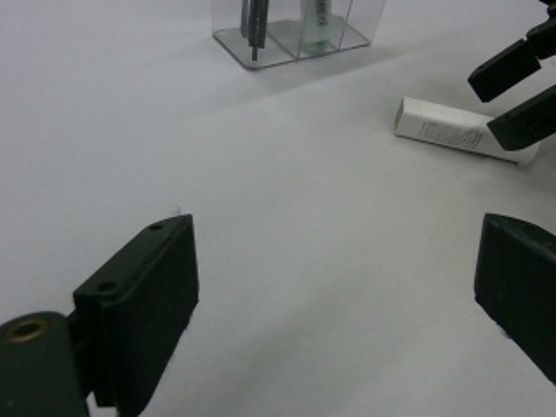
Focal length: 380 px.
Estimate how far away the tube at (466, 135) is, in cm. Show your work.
Actual span ≈ 2.4 cm
Opposite edges: (463, 149), (472, 112)
Span in pixels = sqrt((472 - 463)^2 + (149 - 112)^2) = 38 px
Depth = focal length * actual span / span in pixels = 380 * 2.4 / 38 = 24.0 cm
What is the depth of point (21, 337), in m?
0.06
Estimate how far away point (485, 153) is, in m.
0.25
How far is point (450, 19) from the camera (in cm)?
40.3
